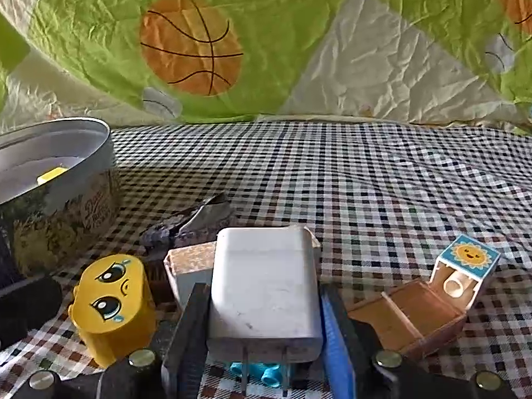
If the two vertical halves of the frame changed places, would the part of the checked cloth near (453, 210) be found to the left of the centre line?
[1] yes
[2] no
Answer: [1]
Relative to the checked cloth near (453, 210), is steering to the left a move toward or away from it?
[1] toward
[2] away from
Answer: [2]
